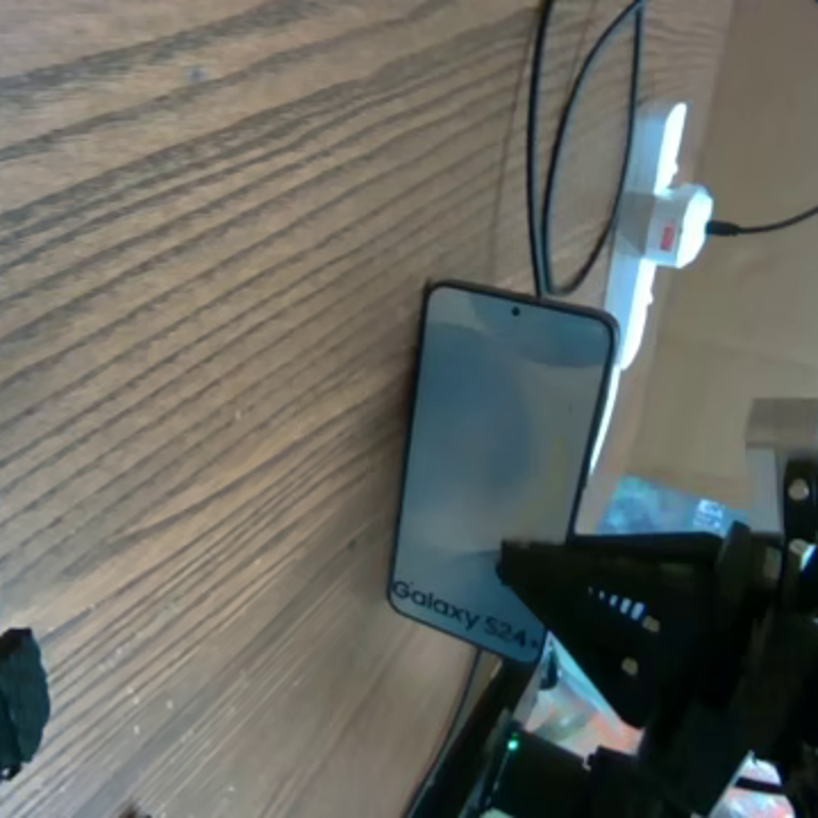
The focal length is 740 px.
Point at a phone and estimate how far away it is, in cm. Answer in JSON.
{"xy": [514, 355], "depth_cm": 27.9}
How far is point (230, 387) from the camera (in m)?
0.201
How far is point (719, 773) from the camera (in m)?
0.240
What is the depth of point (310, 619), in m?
0.283
